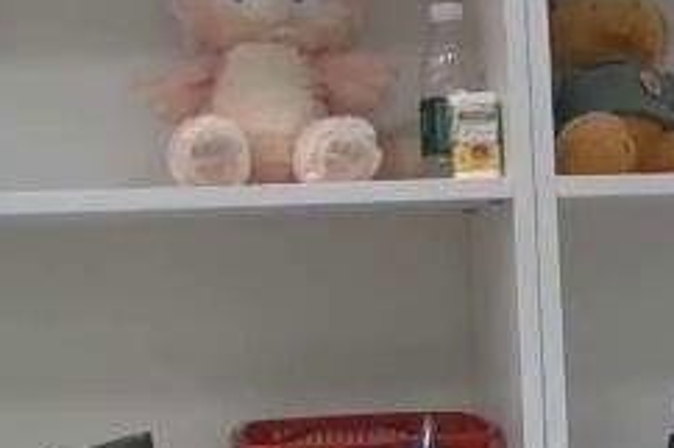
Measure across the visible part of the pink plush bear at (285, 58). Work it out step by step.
True size: about 18.8 cm
Endpoints: (190, 58), (382, 58)
Size in pixels = 382 - 190 = 192 px
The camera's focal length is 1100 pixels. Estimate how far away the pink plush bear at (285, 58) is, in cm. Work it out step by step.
Distance from the camera = focal length * true size / size in pixels = 1100 * 18.8 / 192 = 107.7 cm
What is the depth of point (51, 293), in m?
1.142
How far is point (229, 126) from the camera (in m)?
0.946
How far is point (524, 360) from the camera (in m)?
0.939
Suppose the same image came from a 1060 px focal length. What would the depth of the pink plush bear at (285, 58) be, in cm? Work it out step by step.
Distance from the camera = focal length * true size / size in pixels = 1060 * 18.8 / 192 = 103.8 cm
